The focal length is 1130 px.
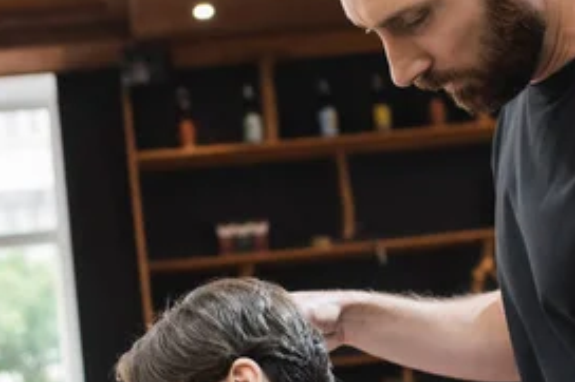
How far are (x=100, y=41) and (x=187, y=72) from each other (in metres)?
0.63

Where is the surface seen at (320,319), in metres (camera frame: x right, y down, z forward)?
(0.04, 0.17, 1.45)

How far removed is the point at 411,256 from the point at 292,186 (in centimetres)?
69

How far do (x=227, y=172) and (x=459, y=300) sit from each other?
4.16 metres

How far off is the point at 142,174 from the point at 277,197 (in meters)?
0.69

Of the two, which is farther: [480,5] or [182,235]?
[182,235]

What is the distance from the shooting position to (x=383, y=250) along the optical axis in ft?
17.4

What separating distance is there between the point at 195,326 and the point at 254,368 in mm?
90

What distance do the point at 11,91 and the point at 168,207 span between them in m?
1.07

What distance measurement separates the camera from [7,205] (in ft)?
19.5

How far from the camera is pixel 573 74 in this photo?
1131 millimetres

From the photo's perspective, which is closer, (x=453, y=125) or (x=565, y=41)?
(x=565, y=41)

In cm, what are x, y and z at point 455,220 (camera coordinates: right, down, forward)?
(85, 15, 580)

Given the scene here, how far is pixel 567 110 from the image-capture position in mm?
1136

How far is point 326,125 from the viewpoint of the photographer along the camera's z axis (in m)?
5.45

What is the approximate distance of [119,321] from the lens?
17.9 feet

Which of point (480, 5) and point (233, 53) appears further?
point (233, 53)

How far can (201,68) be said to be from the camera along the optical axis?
5.70 m

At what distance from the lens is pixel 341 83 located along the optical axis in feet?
19.0

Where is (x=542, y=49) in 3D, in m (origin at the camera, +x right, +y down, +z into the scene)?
(0.25, -0.14, 1.14)

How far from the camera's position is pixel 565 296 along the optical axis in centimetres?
110
